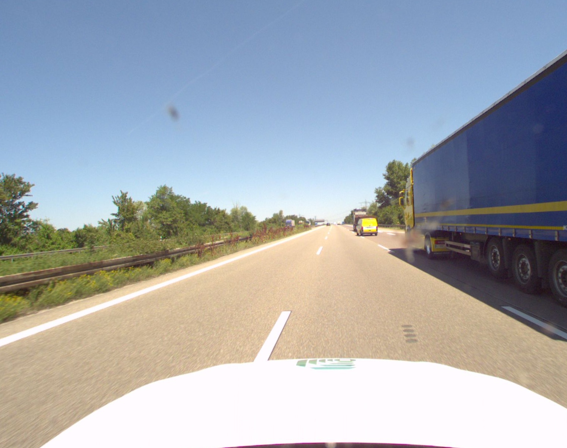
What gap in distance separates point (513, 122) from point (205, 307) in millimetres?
7009

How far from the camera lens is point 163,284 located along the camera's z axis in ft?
34.1

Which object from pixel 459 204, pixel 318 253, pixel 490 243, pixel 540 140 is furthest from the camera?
pixel 318 253

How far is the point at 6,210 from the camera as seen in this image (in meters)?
37.3

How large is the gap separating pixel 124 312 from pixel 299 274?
5242mm

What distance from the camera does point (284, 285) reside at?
8.99 meters

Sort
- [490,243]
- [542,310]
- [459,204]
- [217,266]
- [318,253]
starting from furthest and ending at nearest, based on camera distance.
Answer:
[318,253] → [217,266] → [459,204] → [490,243] → [542,310]

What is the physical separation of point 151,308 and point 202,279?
3.78m

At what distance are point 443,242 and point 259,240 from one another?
20561mm

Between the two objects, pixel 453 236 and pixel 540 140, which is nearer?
pixel 540 140

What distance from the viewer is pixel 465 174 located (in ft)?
31.3

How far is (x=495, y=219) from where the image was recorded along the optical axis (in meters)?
7.82

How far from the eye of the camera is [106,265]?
35.0 feet

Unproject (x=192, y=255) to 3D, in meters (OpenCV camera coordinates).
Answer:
(-3.74, 1.33, 15.98)

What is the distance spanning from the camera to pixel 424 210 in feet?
46.7

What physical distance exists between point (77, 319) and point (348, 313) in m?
4.65

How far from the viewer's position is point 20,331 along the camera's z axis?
242 inches

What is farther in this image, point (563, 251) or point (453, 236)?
point (453, 236)

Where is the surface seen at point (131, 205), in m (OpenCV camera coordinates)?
(-23.73, -2.86, 60.98)

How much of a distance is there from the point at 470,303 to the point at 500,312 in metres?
0.84

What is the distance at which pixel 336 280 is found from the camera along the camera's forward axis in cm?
931

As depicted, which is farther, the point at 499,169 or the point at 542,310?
the point at 499,169

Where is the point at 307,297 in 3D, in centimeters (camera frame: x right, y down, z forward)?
(52, 149, 747)
